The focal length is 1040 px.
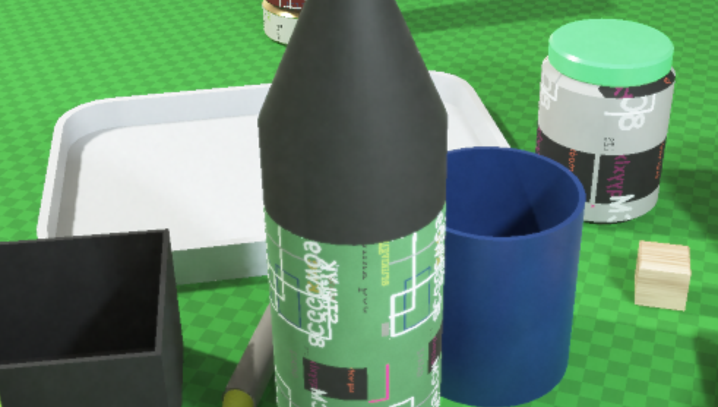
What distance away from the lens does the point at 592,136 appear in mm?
642

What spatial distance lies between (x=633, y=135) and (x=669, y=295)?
0.10m

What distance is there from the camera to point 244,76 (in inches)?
34.68

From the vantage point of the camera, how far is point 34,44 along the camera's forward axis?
94.8 cm

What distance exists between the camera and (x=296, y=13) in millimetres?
911

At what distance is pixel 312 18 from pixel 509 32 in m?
0.60

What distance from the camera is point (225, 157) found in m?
0.76

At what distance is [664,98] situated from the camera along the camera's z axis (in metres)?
0.64

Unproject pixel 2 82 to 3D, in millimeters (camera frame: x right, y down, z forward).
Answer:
(-307, -103, 879)

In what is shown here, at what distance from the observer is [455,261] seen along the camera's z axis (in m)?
0.50

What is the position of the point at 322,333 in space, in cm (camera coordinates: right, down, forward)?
(-1.5, 5.3, 42.6)

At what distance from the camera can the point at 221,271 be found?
632 mm
